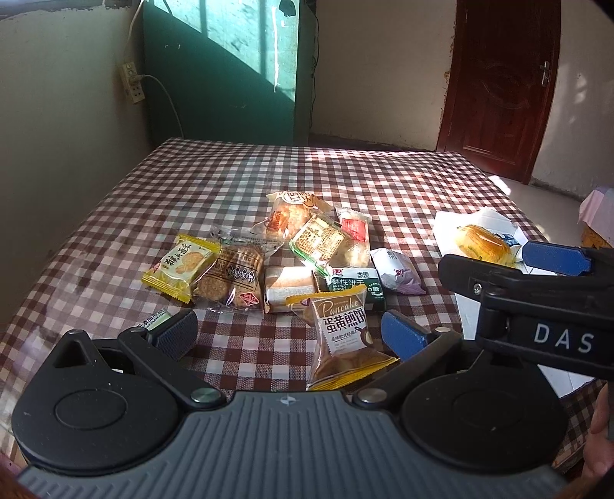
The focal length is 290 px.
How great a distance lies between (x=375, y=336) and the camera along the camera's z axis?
26.1cm

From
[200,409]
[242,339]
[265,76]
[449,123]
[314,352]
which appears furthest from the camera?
[449,123]

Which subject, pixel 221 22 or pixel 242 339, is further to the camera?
pixel 221 22

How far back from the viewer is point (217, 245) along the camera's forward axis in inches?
13.23

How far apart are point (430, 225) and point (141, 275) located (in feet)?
1.424

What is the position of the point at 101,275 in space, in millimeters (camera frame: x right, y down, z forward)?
(-238, 42, 298)

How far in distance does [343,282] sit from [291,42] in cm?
79.8

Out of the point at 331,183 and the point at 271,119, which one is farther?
the point at 271,119

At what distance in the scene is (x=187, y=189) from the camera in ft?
1.580

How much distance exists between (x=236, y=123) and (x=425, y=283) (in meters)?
0.853

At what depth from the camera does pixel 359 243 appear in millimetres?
340

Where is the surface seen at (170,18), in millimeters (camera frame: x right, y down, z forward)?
(-416, -771, 686)

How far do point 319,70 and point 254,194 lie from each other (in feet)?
4.388

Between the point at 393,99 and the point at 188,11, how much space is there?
1277 mm

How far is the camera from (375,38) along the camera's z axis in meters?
1.269

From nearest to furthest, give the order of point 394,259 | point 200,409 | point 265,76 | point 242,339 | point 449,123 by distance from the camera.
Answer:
point 200,409
point 242,339
point 394,259
point 265,76
point 449,123

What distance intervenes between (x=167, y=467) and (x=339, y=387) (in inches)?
7.60

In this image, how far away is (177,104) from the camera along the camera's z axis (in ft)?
2.972

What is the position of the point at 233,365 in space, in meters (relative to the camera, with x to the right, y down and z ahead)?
(-0.051, 0.110, 0.234)

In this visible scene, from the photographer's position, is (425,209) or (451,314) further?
(425,209)

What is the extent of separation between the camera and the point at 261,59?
77.8cm

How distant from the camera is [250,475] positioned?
0.122 feet

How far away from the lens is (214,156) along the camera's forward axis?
0.612 m
